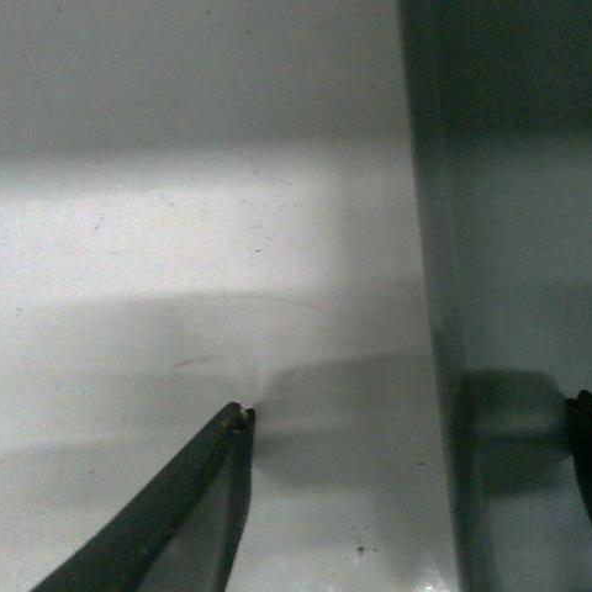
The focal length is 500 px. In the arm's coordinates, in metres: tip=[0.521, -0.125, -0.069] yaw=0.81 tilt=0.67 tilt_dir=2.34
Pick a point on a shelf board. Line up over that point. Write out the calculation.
Shelf board: at (179, 247)
Where the gripper would land: (403, 417)
Gap right in the picture ≈ -0.048 m
Gap up in the picture ≈ 0.037 m
Picture right, in the arm's axes = (cos(yaw), sin(yaw)) = (cos(0.81), sin(0.81)) = (0.689, 0.724)
Picture up, in the arm's axes = (-sin(yaw), cos(yaw)) = (-0.724, 0.689)
Move = gap right × picture right + gap up × picture up = -0.048 × (0.689, 0.724) + 0.037 × (-0.724, 0.689) = (-0.060, -0.009) m
New position = tip + move = (0.521, -0.125) + (-0.060, -0.009) = (0.461, -0.134) m
Length of the move = √((-0.060)² + (-0.009)²) = 0.061 m
Lined up before moving (within 0.02 m)? 0.061 ≥ 0.02, so no
